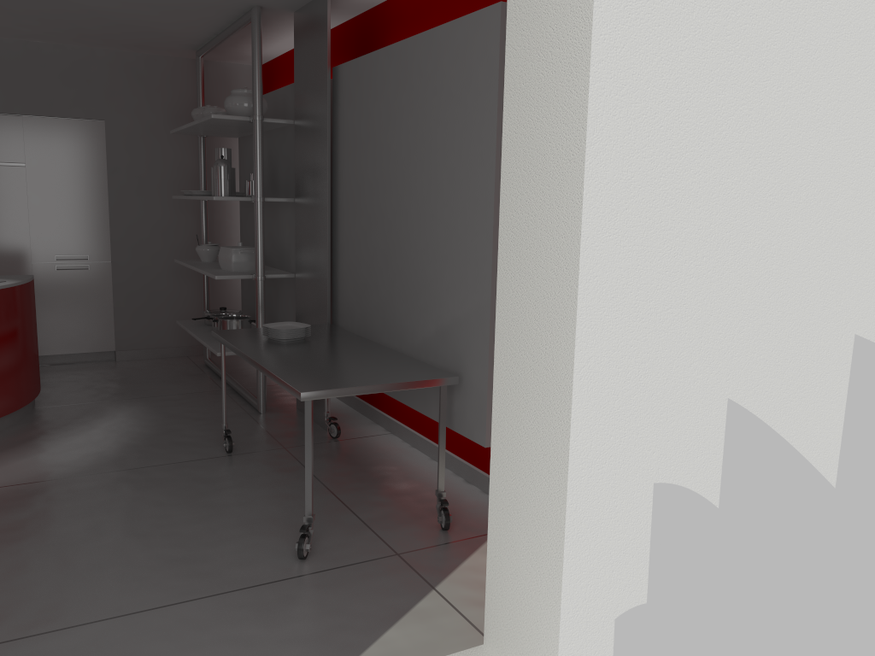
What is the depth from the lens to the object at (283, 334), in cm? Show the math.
Edges: (263, 333), (310, 333)
Actual size across the line of sight: about 25.3 cm
Size in the image = 310 - 263 = 47 px
Focal length: about 760 px
Depth = focal length * actual size / size in the image = 760 * 25.3 / 47 = 409.1 cm
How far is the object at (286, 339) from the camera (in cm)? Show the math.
Edges: (264, 337), (308, 339)
Actual size across the line of sight: about 23.9 cm
Size in the image = sqrt((308 - 264)^2 + (339 - 337)^2) = 44 px
Depth = focal length * actual size / size in the image = 760 * 23.9 / 44 = 412.8 cm
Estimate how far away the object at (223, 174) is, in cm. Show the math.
Edges: (223, 147), (222, 196)
Actual size across the line of sight: about 34.2 cm
Size in the image = sqrt((223 - 222)^2 + (196 - 147)^2) = 49 px
Depth = focal length * actual size / size in the image = 760 * 34.2 / 49 = 530.4 cm
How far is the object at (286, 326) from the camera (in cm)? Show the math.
Edges: (263, 325), (310, 325)
Actual size across the line of sight: about 25.2 cm
Size in the image = 310 - 263 = 47 px
Depth = focal length * actual size / size in the image = 760 * 25.2 / 47 = 407.5 cm
